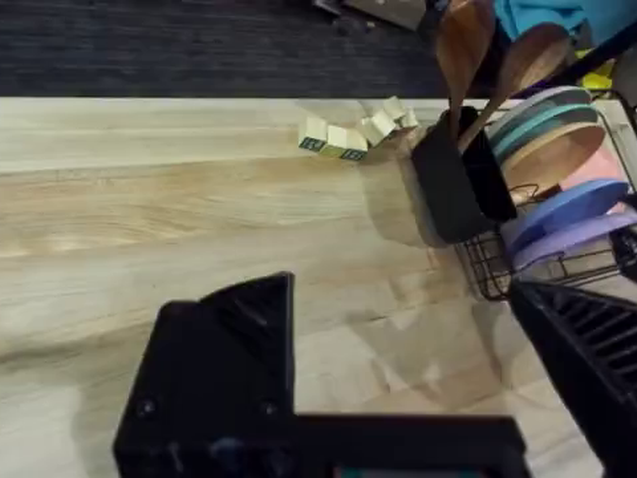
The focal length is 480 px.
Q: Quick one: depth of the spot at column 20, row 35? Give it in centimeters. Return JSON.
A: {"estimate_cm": 141}
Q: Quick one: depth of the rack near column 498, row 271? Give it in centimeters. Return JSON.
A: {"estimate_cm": 73}
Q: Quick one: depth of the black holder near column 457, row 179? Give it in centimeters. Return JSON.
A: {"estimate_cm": 60}
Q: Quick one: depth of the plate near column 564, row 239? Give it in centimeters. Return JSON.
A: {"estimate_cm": 62}
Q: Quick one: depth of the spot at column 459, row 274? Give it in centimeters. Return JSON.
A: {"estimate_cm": 70}
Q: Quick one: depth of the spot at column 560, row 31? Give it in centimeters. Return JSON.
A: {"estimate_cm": 55}
